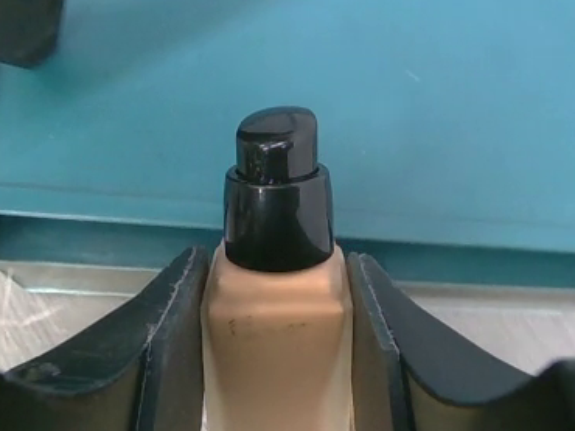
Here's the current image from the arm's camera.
**what depth is the spot at pixel (541, 64) at**
Maybe 228 millimeters.

**Say the depth of the spot at pixel (117, 142).**
I'd say 190 millimeters.

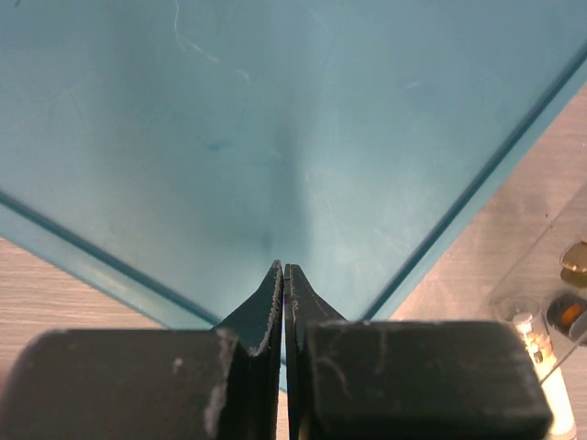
**what depth is the spot at pixel (306, 145) at**
Maybe 162 millimeters.

**Say the depth of the spot at pixel (252, 81).**
I'd say 152 millimeters.

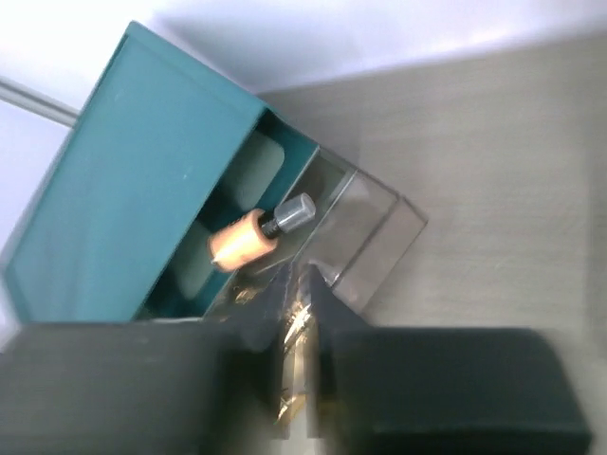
**what depth is the spot at pixel (72, 264) at**
Maybe 348 millimeters.

**Say the depth of the spot at pixel (81, 314).**
I'd say 326 millimeters.

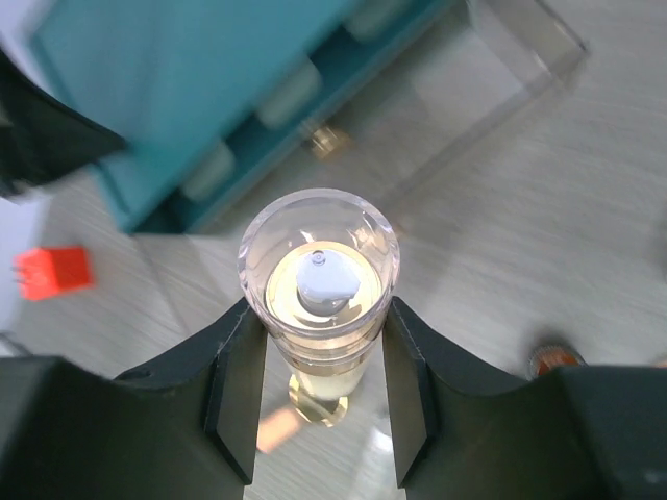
**what depth is the spot at pixel (524, 282) at**
Maybe 361 millimeters.

**Say the depth of the spot at pixel (327, 473).**
I'd say 434 millimeters.

